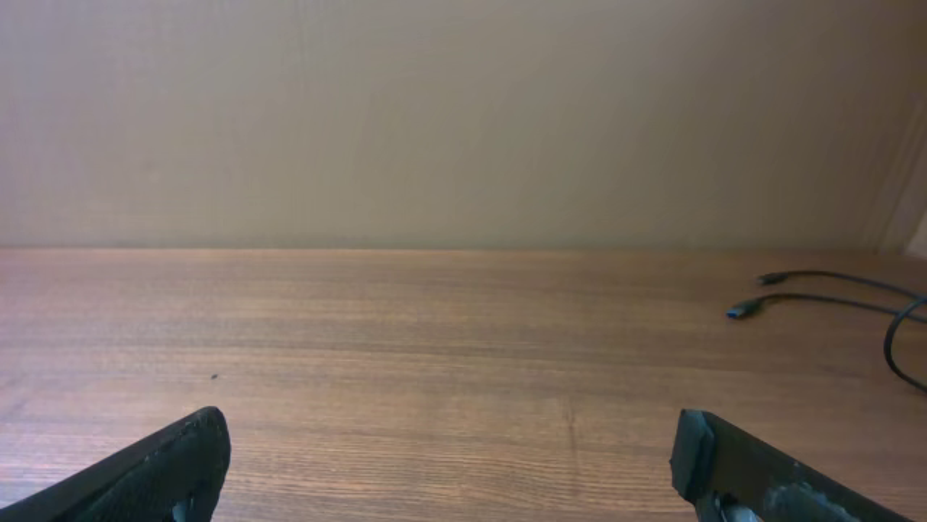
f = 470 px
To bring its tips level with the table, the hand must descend 0.189 metres.
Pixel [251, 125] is 0.167 metres above the table.
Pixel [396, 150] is 0.132 metres above the table.
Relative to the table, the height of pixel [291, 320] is 0.000 metres.
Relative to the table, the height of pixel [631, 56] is 0.238 metres.
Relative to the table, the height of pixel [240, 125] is 0.167 metres.
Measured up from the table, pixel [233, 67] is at 0.237 metres.
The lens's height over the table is 0.261 metres.
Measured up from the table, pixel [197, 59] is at 0.247 metres.
